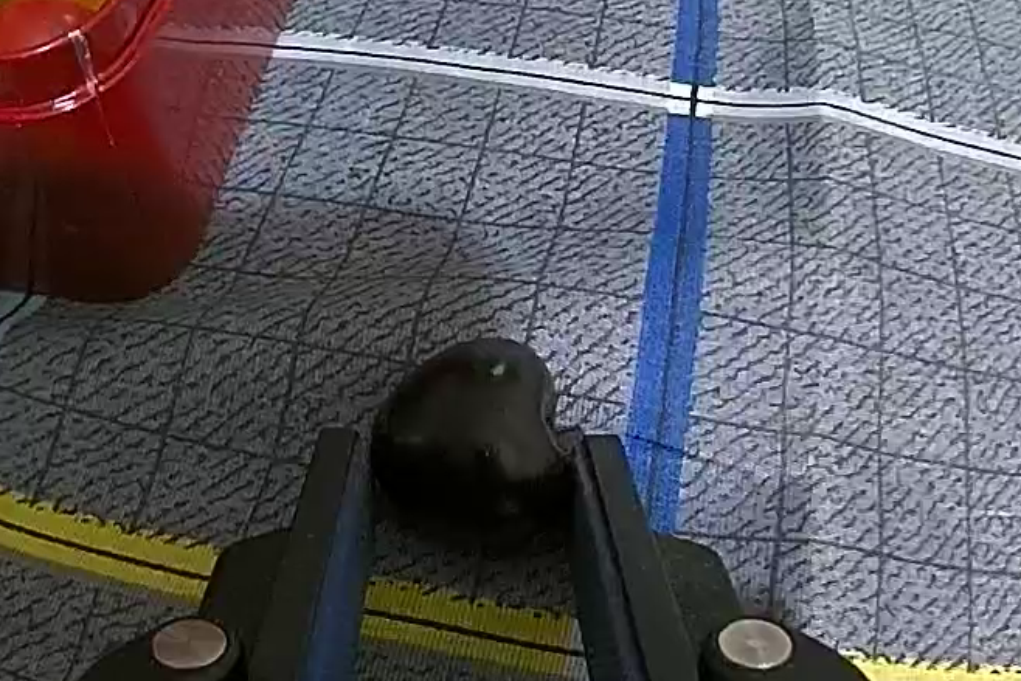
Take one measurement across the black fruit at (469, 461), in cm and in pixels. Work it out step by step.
Physical size ≈ 2.5 cm
Edge pixels: (463, 343), (474, 542)
Apparent size = sqrt((474 - 463)^2 + (542 - 343)^2) = 199 px
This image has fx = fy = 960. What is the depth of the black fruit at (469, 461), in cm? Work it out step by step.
Depth = focal length * physical size / apparent size = 960 * 2.5 / 199 = 12.1 cm
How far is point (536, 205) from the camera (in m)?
0.161
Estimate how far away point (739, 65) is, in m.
0.186
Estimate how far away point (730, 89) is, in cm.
18.1
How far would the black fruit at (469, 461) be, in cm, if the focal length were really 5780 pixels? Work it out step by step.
Depth = focal length * physical size / apparent size = 5780 * 2.5 / 199 = 72.6 cm
